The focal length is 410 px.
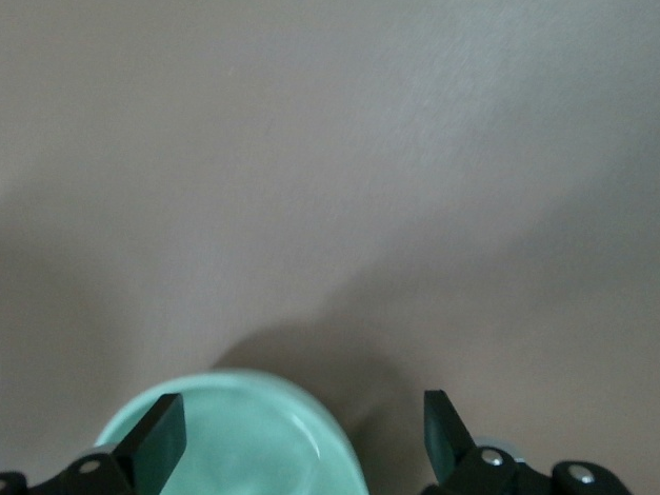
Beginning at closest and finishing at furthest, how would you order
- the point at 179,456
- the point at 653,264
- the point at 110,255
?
the point at 179,456 < the point at 653,264 < the point at 110,255

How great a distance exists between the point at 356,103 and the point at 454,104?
0.167 feet

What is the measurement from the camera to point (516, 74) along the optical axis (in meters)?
0.207

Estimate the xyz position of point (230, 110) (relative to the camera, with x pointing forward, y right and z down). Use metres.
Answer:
(0.225, -0.055, -0.076)

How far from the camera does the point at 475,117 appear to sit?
0.210 meters

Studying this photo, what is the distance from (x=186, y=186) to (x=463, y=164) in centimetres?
15.1

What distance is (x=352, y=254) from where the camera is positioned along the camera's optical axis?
0.220 m

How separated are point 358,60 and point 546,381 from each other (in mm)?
196

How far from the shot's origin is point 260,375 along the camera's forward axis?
0.221 metres

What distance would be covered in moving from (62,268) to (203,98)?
13.0 centimetres

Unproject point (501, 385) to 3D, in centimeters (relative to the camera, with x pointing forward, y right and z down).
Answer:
(21.2, 9.0, 7.3)

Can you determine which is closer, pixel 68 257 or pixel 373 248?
pixel 373 248

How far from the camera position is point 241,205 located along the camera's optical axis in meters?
0.226

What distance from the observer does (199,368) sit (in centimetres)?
23.2

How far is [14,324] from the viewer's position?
0.802ft

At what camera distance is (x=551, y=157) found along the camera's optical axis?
0.206 m

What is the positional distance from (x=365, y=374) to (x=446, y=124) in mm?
139

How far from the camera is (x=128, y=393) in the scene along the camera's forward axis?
237 mm

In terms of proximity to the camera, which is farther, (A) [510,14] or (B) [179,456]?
(A) [510,14]

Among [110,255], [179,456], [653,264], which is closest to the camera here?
[179,456]

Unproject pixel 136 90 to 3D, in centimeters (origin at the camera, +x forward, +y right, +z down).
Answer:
(23.1, -11.0, -9.0)

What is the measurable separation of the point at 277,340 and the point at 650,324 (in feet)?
0.633
